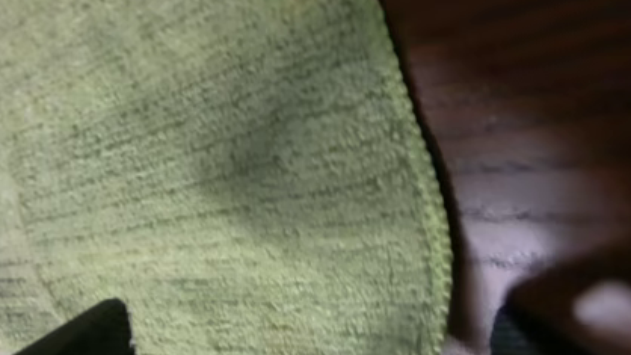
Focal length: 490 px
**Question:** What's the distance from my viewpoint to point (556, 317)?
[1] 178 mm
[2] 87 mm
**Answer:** [2]

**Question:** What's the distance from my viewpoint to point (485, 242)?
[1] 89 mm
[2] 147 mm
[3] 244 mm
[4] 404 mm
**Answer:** [1]

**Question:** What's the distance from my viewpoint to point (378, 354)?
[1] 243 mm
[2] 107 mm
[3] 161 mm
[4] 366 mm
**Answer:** [2]

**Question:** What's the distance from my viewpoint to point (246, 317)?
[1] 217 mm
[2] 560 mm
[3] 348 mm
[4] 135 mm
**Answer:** [4]

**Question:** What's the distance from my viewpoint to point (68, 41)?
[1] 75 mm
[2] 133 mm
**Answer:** [2]

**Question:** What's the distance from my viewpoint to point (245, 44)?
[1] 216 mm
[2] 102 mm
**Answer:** [2]

